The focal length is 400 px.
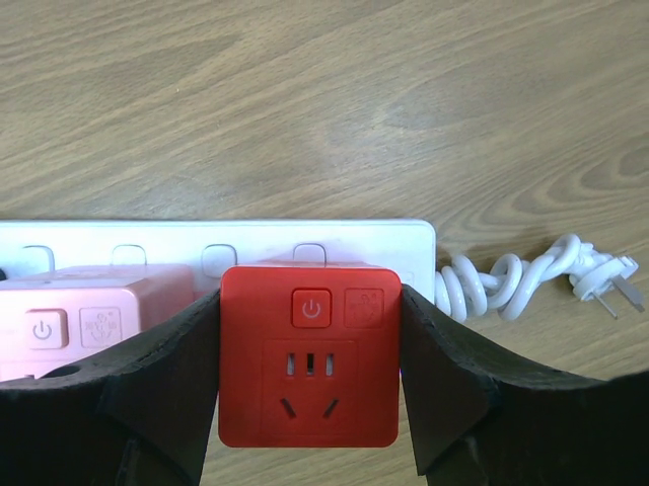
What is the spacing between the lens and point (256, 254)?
0.188 metres

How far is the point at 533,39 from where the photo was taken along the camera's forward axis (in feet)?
0.696

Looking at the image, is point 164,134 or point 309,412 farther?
point 164,134

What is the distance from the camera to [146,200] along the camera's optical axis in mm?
209

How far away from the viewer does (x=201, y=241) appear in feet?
0.615

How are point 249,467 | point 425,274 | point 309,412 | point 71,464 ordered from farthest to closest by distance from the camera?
point 249,467, point 425,274, point 309,412, point 71,464

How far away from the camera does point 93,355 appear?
8.9cm

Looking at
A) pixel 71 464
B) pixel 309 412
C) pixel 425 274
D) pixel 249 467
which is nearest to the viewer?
pixel 71 464

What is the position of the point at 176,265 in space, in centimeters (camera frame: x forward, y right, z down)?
(18.0, -6.7, 0.9)

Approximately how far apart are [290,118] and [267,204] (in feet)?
0.151

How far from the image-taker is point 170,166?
8.20 inches

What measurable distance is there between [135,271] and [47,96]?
0.115 metres

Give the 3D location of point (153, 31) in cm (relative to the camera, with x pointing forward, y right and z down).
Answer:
(20.1, -8.8, -10.8)

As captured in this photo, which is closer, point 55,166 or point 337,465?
point 55,166

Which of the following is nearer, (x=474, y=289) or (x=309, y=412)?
(x=309, y=412)

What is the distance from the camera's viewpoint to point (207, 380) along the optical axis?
12.2 centimetres

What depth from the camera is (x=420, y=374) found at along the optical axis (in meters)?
0.107

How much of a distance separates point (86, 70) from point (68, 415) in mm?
200

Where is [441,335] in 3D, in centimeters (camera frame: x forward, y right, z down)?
(9.6, 2.7, 2.1)

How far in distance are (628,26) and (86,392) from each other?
289 millimetres

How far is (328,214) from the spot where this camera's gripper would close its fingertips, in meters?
0.076

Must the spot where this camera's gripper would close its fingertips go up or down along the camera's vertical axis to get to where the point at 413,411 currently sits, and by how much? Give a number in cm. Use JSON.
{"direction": "down", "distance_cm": 3.0}

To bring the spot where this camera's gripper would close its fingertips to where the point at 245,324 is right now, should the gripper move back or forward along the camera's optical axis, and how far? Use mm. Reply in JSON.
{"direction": "back", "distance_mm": 21}

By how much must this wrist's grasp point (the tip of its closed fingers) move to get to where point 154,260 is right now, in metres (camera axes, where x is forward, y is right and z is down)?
(0.038, -0.075, -0.012)

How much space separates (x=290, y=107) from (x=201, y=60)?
51mm

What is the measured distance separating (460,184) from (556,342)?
0.109 meters

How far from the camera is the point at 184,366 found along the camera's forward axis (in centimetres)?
10.3
